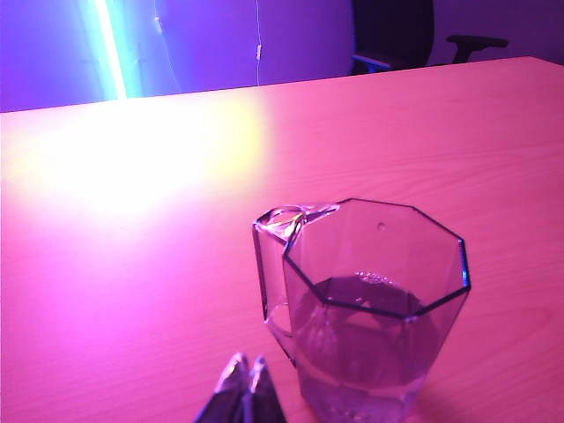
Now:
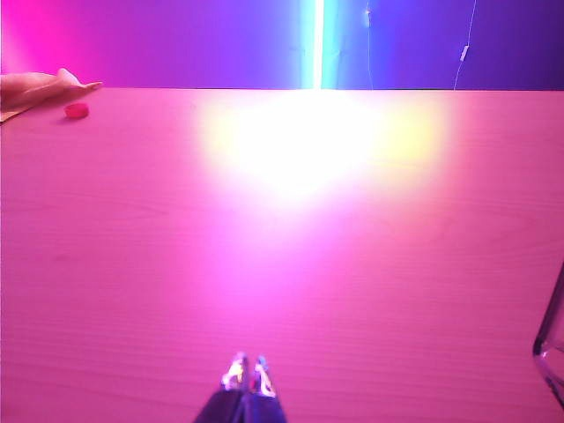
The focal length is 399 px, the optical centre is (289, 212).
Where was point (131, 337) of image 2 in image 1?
out of view
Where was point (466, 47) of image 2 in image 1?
[259, 46]
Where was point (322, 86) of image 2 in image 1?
[128, 96]
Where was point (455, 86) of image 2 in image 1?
[258, 83]
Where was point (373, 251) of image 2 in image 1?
[140, 259]
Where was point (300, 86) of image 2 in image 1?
[104, 98]
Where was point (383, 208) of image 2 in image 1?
[155, 213]
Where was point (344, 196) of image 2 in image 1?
[113, 210]
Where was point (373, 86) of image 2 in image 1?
[182, 91]
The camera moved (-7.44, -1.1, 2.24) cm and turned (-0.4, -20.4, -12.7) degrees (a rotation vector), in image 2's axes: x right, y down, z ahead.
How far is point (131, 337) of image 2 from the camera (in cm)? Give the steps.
Same point in image 1: out of view, so can't triangulate
Depth ≈ 26.1 cm
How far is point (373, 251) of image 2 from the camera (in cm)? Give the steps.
Same point in image 1: (140, 259)
Lens distortion: small
Without the rotation = (140, 259) rotated by (0.4, 20.4, 12.7) degrees = (282, 237)
Shift in x = 282 − 373 = -91 px
Pixels from centre = 282 − 289 = -7 px
Depth = (focal length × move right − pixels from centre × move ahead) ÷ shift = (399 × (-7.44) − (-7) × 2.24) ÷ (-91) = (-2968.56 − (-15.68)) ÷ (-91) = -2952.88 ÷ (-91) = 32.4 cm
